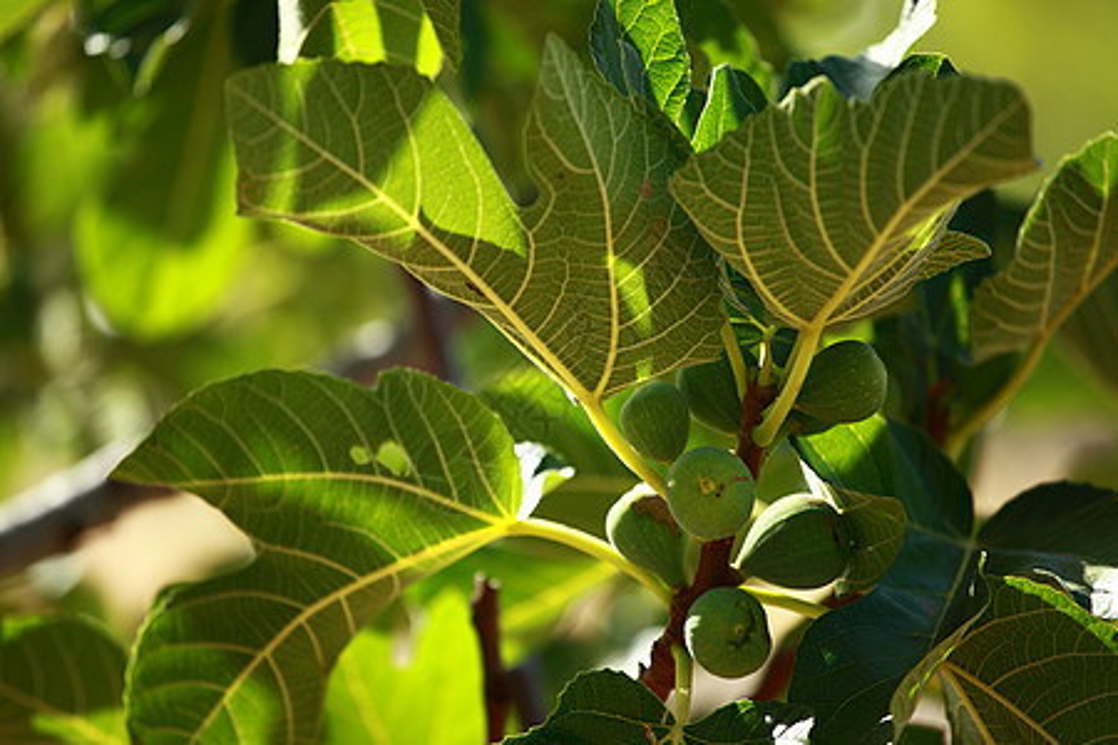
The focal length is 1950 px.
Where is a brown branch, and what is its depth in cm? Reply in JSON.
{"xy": [679, 614], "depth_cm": 54.9}
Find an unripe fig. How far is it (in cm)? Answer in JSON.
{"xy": [796, 545], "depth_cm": 53.4}
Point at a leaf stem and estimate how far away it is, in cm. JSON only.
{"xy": [590, 550], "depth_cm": 57.9}
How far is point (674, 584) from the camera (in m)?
0.552
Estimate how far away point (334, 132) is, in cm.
48.9
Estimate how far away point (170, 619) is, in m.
0.596
